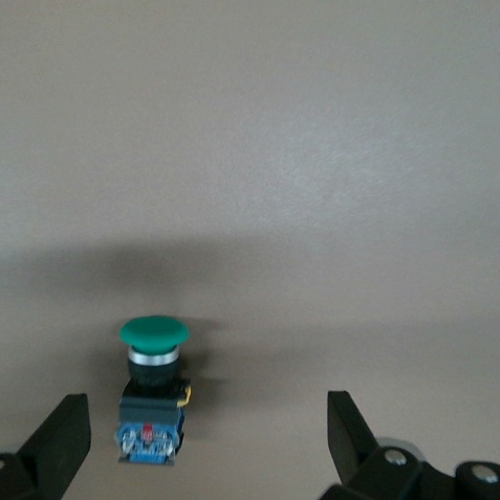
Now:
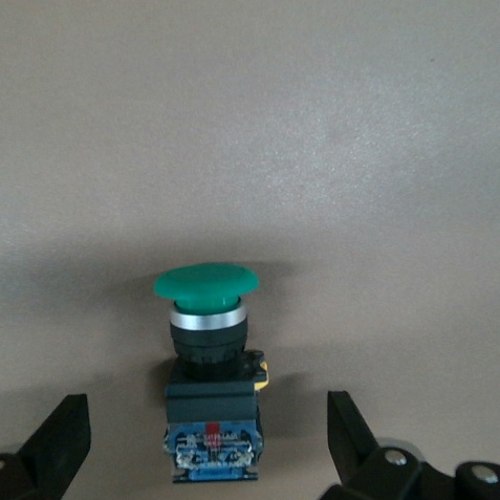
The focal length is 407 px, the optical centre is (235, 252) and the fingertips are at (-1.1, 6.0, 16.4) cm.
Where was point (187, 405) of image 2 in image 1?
[133, 412]
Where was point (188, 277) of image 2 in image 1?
[141, 327]
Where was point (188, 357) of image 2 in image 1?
[136, 381]
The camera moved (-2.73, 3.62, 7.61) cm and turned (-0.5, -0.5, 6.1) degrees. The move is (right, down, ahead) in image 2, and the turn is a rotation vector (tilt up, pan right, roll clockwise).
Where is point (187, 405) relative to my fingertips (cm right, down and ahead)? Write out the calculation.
In image 1: (133, 412)
Lens distortion: small
Corrected for the turn = (133, 412) rotated by (0.5, 0.5, -6.1) degrees = (154, 417)
Disparity in x = 154 - 187 = -33 px
Pixels from centre = 154 - 235 = -81 px
Depth = (focal length · move right - pixels from centre · move ahead) / disparity = (407 · (-2.73) - (-81) · 7.61) / (-33) = (-1111.11 - (-616.41)) / (-33) = -494.7 / (-33) = 15.0 cm
Right of the camera = (x - centre x) · depth / focal length = (187 - 235) · 15.0 / 407 = -1.8 cm
Down from the camera = (y - centre y) · depth / focal length = (405 - 252) · 15.0 / 407 = 5.6 cm
From the fingertips = (right, down, depth) - fingertips = (-1.8, 5.6, 15.0) - (-1.1, 6.0, 16.4) = (-0.7, -0.4, -1.4) cm
Between the fingers? yes
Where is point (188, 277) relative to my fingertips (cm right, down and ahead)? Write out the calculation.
In image 1: (141, 327)
Lens distortion: small
Corrected for the turn = (141, 327) rotated by (0.5, 0.5, -6.1) degrees = (153, 333)
Disparity in y = 333 - 277 = 56 px
Pixels from centre = 333 - 252 = 81 px
Depth = (focal length · move down - pixels from centre · move ahead) / disparity = (407 · 3.62 - 81 · 7.61) / 56 = (1473.34 - 616.41) / 56 = 856.93 / 56 = 15.3 cm
Right of the camera = (x - centre x) · depth / focal length = (188 - 235) · 15.3 / 407 = -1.8 cm
Down from the camera = (y - centre y) · depth / focal length = (277 - 252) · 15.3 / 407 = 0.9 cm
From the fingertips = (right, down, depth) - fingertips = (-1.8, 0.9, 15.3) - (-1.1, 6.0, 16.4) = (-0.7, -5.1, -1.1) cm
Between the fingers? no
